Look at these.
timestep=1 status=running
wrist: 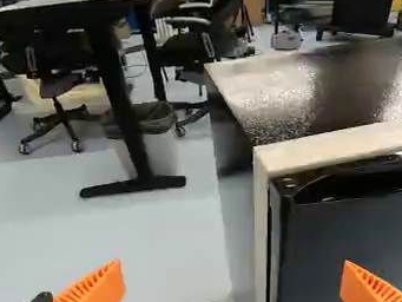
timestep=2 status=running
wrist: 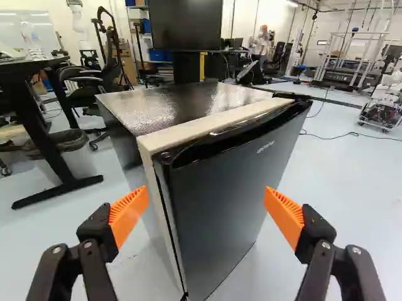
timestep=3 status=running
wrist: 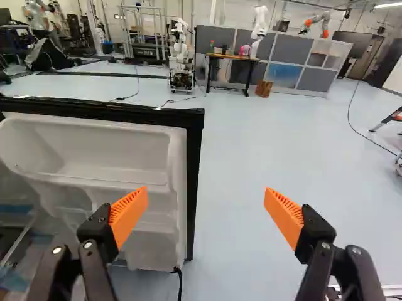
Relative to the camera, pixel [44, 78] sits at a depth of 342.3 cm.
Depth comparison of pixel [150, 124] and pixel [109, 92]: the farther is pixel [109, 92].
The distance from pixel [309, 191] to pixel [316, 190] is 7.9 cm.
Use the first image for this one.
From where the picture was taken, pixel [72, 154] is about 197.1 cm away.
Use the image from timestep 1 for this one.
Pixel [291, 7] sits 490.1 cm from the camera.
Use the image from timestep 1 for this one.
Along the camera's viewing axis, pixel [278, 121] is 34.8 cm out.
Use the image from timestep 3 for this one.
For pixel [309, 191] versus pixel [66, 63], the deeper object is pixel [66, 63].
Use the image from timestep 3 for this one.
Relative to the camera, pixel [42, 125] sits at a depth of 31.0 cm.
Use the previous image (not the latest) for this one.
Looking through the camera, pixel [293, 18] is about 714.0 cm away.
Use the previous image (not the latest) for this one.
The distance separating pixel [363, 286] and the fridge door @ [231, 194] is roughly 25.8 cm.
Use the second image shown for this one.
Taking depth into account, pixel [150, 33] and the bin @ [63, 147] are 299.0 cm apart.
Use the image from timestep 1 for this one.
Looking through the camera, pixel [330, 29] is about 396.1 cm away.
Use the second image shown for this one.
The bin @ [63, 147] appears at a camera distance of 100.4 cm.
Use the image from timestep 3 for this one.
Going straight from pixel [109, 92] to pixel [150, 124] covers 347.7 cm.
